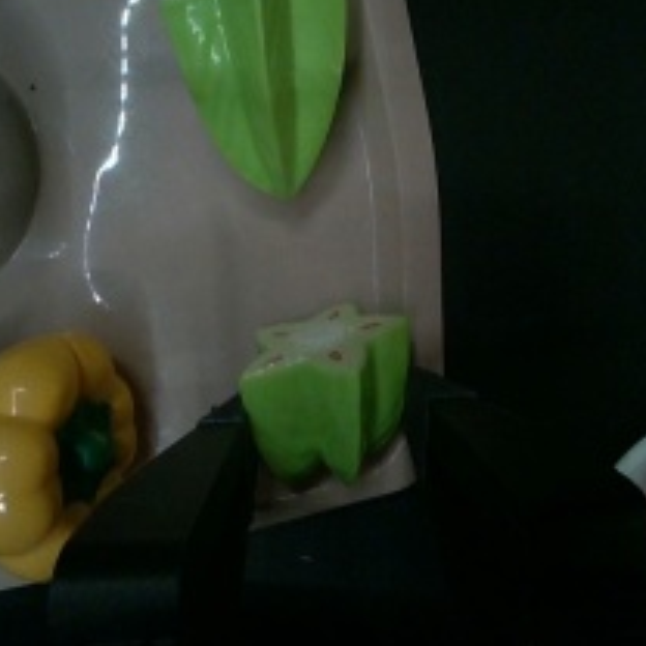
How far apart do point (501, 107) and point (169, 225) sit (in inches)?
4.44

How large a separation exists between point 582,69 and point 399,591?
147mm

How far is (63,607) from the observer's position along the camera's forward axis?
6.9cm

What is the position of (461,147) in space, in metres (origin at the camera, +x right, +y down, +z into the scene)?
(0.046, -0.044, 0.161)

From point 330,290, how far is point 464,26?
0.256ft

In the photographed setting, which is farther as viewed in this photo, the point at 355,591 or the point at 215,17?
the point at 355,591

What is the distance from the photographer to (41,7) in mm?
149

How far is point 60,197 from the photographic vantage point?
0.154 meters

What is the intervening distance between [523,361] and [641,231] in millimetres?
53

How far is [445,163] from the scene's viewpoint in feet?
0.529

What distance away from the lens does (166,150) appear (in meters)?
0.155

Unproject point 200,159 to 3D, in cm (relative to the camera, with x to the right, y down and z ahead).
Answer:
(-3.9, -3.9, 15.5)

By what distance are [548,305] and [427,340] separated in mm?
47

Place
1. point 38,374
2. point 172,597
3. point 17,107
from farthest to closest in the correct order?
point 17,107 > point 38,374 > point 172,597

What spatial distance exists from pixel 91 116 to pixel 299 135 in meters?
0.069

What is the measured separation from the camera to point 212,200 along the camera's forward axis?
15.7 cm

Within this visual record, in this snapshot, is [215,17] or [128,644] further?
[215,17]

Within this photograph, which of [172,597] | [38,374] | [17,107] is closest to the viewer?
[172,597]

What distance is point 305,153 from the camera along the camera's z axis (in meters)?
0.140

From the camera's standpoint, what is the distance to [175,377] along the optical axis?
0.160 metres

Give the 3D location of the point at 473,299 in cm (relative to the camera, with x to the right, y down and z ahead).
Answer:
(5.1, -0.6, 16.5)

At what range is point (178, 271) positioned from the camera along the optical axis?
0.158 meters

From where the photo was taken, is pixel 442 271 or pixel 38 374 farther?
pixel 442 271
